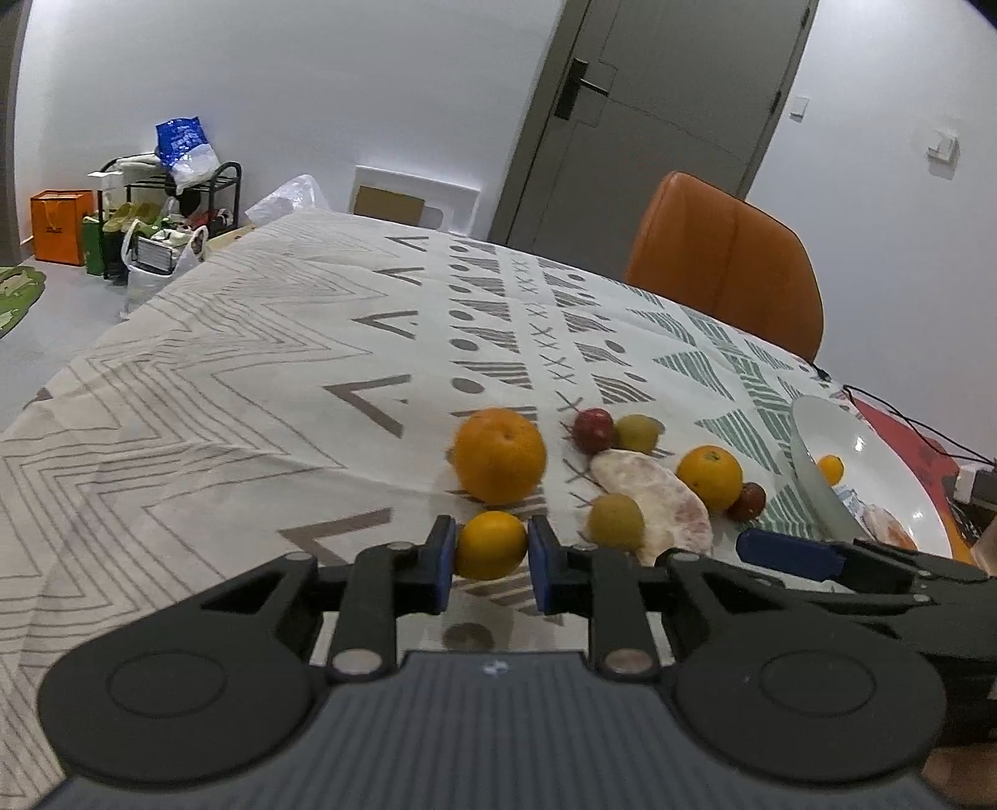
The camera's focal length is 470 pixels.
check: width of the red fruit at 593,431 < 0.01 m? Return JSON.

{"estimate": false}

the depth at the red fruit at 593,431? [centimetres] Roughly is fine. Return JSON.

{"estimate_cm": 24}

